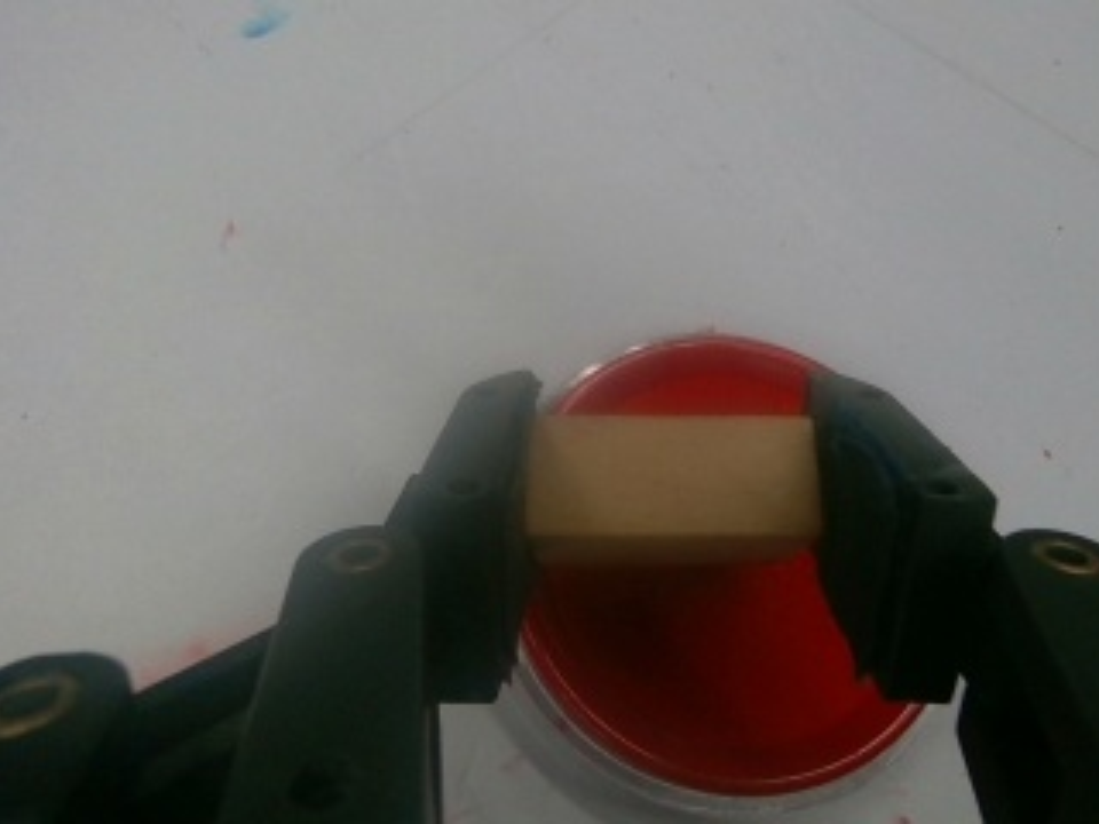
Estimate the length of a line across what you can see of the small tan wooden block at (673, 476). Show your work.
Real span: about 1.8 cm
Edges: (673, 417), (673, 564)
Apparent span = 564 - 417 = 147 px
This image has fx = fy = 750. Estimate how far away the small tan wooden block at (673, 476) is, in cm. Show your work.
Distance from the camera = focal length * real span / apparent span = 750 * 1.8 / 147 = 9.2 cm
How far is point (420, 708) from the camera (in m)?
0.054
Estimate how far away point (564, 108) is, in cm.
17.7
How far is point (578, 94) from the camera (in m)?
0.179
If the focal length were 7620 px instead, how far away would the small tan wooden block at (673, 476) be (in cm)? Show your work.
Distance from the camera = focal length * real span / apparent span = 7620 * 1.8 / 147 = 93.3 cm
